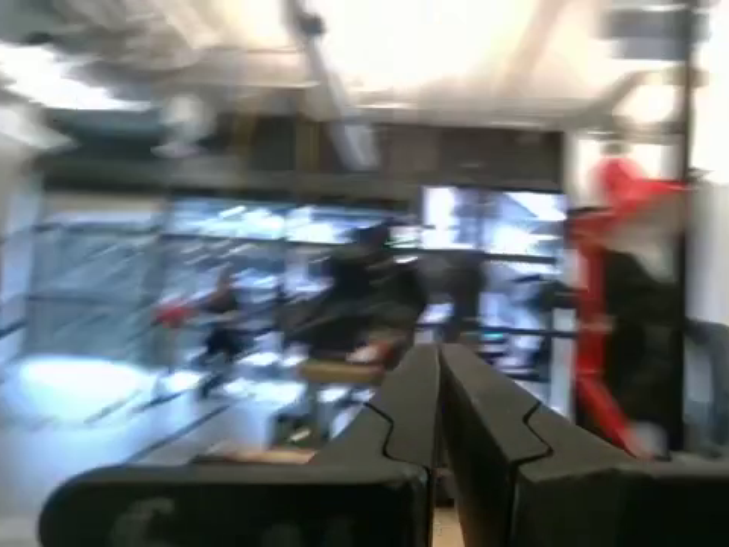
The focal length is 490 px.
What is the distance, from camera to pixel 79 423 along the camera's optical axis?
376.8cm

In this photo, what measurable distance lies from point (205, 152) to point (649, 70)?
11.861 ft

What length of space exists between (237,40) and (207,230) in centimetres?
162.3

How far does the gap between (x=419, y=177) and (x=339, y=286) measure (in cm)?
376.0

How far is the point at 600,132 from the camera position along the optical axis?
12.908 feet

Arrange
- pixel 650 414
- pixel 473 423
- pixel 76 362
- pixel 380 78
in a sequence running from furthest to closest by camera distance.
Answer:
pixel 76 362
pixel 380 78
pixel 650 414
pixel 473 423

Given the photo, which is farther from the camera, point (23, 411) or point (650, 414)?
point (23, 411)

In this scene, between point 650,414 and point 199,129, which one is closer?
point 650,414

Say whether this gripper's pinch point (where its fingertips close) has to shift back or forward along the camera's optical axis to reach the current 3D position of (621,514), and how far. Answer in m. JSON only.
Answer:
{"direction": "back", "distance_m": 0.072}

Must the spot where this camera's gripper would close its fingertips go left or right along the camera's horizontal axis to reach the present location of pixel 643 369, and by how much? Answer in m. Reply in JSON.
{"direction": "right", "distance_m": 0.402}

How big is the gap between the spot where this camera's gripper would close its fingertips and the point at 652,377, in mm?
734

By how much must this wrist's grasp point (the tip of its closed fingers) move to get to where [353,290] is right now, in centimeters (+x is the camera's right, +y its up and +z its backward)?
(-2.9, 0.1, -43.1)

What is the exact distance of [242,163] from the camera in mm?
4399

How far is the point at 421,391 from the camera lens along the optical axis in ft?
0.26

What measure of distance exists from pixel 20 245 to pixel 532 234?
14.380 ft

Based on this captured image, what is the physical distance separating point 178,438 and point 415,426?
382.4cm

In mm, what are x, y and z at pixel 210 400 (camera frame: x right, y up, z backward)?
(-1261, -1044, -4118)

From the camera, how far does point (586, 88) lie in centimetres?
354.2

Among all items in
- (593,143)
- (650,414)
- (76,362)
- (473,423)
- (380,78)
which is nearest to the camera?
(473,423)

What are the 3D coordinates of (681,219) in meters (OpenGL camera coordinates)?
(0.446, 0.076, -0.661)

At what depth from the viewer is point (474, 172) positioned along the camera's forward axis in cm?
411.0

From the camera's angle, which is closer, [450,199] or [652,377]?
[652,377]

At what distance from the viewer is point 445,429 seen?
9.0 cm

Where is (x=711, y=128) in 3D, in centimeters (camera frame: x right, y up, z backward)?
(230.9, 96.7, -310.9)

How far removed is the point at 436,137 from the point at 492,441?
14.202 ft

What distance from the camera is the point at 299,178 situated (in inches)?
169.90

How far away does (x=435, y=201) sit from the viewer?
4129mm
